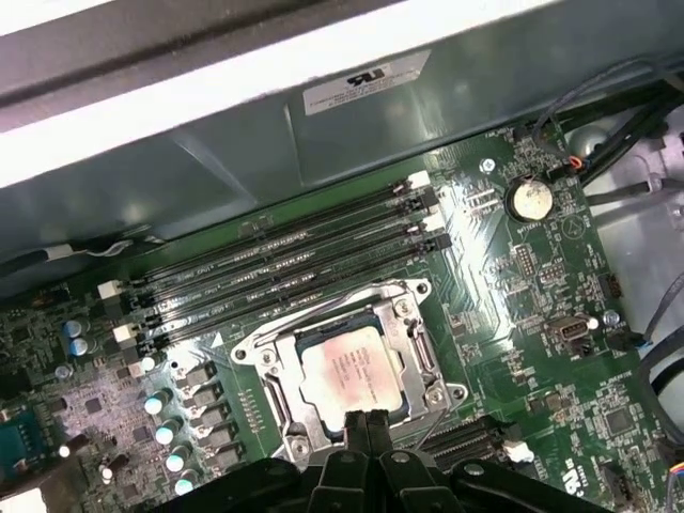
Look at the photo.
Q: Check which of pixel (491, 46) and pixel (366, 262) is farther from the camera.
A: Pixel (366, 262).
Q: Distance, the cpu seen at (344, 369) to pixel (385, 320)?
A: 30 mm.
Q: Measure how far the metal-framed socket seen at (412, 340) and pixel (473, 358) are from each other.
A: 36 mm.
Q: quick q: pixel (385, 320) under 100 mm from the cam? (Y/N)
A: N.
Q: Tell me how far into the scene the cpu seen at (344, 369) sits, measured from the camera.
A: 203 mm.
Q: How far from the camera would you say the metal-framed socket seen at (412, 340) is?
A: 206 mm.
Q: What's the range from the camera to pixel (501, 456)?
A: 200 mm.
